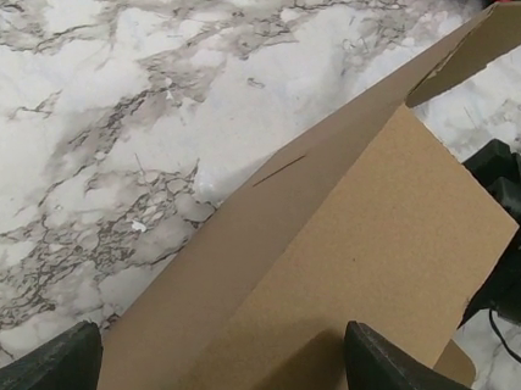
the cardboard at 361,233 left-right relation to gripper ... right
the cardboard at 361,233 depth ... 15.7 cm
